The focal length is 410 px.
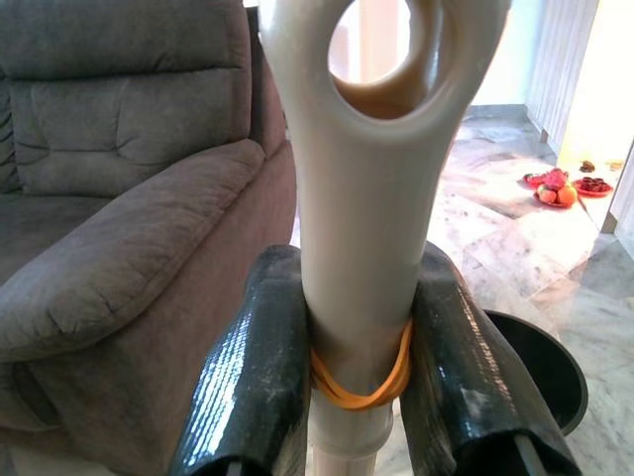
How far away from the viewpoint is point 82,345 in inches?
22.01

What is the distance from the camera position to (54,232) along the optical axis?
904 mm

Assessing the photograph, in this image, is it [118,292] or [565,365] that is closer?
[118,292]

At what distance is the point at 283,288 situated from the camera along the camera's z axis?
0.070m

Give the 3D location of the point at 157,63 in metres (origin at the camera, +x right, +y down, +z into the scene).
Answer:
(-0.399, -0.416, 0.979)

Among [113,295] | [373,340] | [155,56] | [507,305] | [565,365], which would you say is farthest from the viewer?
[507,305]

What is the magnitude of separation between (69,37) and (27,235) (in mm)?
502

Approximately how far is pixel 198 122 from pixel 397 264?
1.010 m

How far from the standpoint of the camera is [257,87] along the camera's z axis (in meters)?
1.083

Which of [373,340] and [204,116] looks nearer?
[373,340]

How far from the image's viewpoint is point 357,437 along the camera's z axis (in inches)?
3.70

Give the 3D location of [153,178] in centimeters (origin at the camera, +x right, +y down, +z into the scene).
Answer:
(-37.3, -12.6, 89.5)

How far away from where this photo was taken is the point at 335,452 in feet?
0.317

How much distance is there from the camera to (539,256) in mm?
1461

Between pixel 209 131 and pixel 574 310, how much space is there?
1.163 metres

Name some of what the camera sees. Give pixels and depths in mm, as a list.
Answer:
- broom handle (362, 248): 61 mm

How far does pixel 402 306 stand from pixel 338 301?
1.1 cm

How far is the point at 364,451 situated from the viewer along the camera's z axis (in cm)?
10.1
